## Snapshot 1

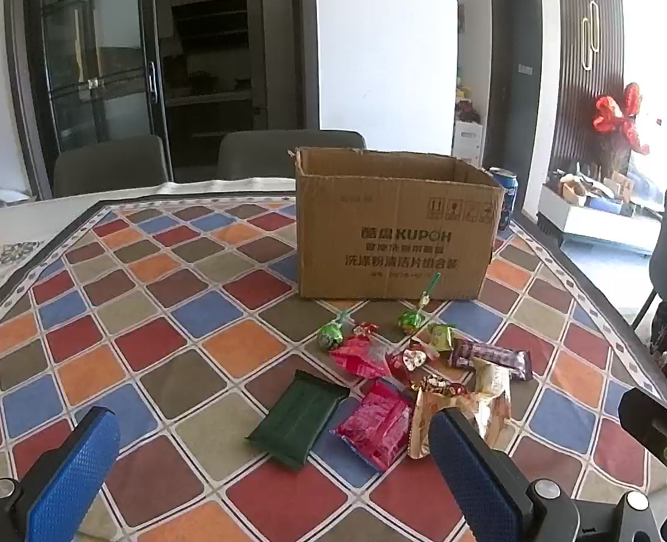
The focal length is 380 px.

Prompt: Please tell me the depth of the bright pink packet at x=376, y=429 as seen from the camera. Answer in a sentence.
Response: The bright pink packet at x=376, y=429 appears at a camera distance of 274 mm.

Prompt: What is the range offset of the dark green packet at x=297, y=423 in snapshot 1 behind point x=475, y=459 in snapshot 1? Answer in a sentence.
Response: Relative to the camera, the dark green packet at x=297, y=423 in snapshot 1 is deeper than point x=475, y=459 in snapshot 1 by 204 mm.

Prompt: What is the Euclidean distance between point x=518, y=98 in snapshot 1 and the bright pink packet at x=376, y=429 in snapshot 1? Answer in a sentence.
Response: A straight line from point x=518, y=98 in snapshot 1 to the bright pink packet at x=376, y=429 in snapshot 1 would be 3565 mm long.

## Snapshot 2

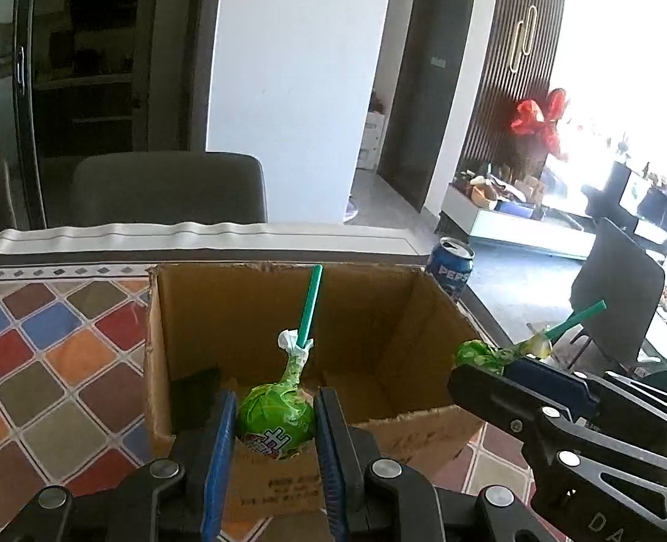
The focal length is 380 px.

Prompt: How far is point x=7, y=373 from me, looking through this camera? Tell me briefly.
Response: The camera is separated from point x=7, y=373 by 284 mm.

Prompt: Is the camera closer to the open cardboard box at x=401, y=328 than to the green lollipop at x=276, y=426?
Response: no

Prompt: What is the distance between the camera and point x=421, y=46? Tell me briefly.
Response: Point x=421, y=46 sits 2988 mm from the camera.

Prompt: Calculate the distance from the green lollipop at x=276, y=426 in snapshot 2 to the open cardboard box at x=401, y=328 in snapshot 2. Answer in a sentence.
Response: The estimated distance from the open cardboard box at x=401, y=328 in snapshot 2 to the green lollipop at x=276, y=426 in snapshot 2 is 274 mm.

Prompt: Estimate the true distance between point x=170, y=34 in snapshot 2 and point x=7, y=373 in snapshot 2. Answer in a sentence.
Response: Point x=7, y=373 in snapshot 2 lies at a distance from point x=170, y=34 in snapshot 2 of about 1356 mm.

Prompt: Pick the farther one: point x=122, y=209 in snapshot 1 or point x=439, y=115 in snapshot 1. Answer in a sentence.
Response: Between point x=439, y=115 in snapshot 1 and point x=122, y=209 in snapshot 1, the one that lies farther from the camera is point x=439, y=115 in snapshot 1.

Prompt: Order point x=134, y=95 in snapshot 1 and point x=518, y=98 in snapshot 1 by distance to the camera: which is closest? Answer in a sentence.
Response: Of the two, point x=134, y=95 in snapshot 1 and point x=518, y=98 in snapshot 1, the one nearest the camera is point x=134, y=95 in snapshot 1.

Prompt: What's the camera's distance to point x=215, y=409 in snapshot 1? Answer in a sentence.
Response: As far as I can tell, point x=215, y=409 in snapshot 1 is 299 mm from the camera.

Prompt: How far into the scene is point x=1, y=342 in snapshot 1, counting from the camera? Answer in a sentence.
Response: In camera coordinates, point x=1, y=342 in snapshot 1 has a depth of 334 mm.

